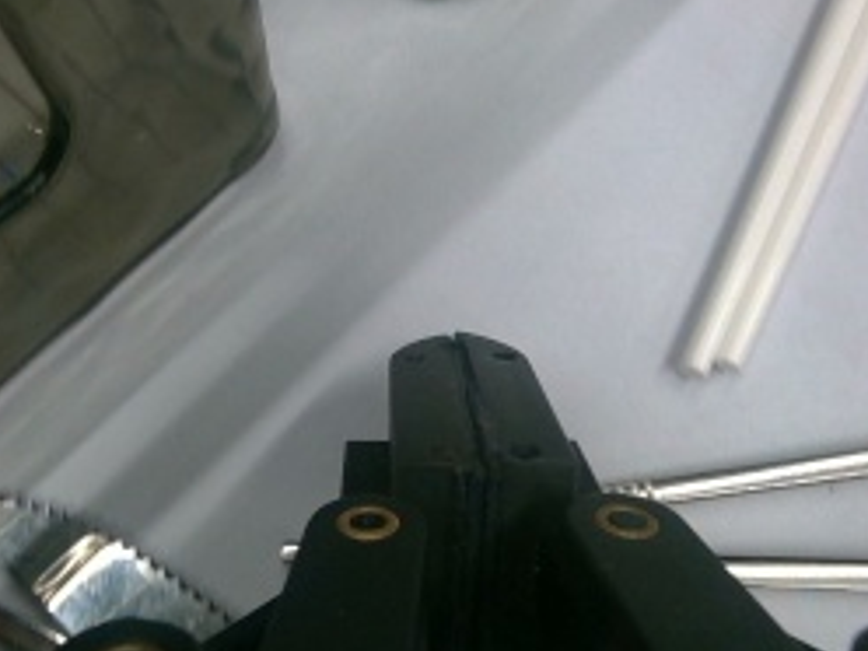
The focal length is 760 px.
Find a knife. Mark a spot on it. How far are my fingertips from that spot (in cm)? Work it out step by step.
Where the fingertips would meet: pixel (446, 400), depth ≈ 11.4 cm
Knife: pixel (96, 582), depth ≈ 10.5 cm
Ahead = object depth - fingertip depth = 10.5 - 11.4 = -0.9 cm
Right of the fingertips ≈ -4.9 cm
Down from the fingertips ≈ 2.5 cm
Total distance = √(ahead² + right² + down²) = √((-0.9)² + (-4.9)² + 2.5²) = 5.6 cm
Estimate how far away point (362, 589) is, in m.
0.062
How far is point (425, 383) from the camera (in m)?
0.089
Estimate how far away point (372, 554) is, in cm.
6.6
